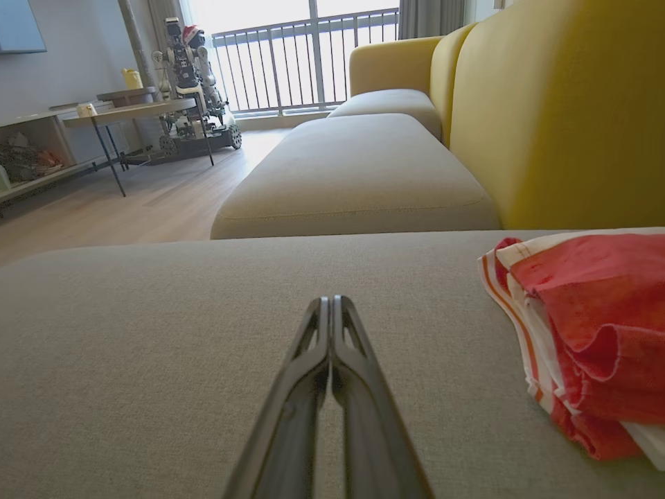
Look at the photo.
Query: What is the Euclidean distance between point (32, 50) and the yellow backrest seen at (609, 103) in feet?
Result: About 10.3 ft, straight-line.
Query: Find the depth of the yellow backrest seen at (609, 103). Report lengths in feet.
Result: The yellow backrest seen at (609, 103) sits about 1.5 ft away.
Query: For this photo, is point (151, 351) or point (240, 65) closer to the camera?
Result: Point (151, 351) is nearer the lens.
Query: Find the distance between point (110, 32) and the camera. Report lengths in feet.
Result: 9.3 ft or so.
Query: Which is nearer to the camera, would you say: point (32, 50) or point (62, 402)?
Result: Pretty sure it's point (62, 402).
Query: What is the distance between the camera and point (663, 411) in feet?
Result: It's 0.5 ft away.
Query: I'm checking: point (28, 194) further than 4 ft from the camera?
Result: Yes.
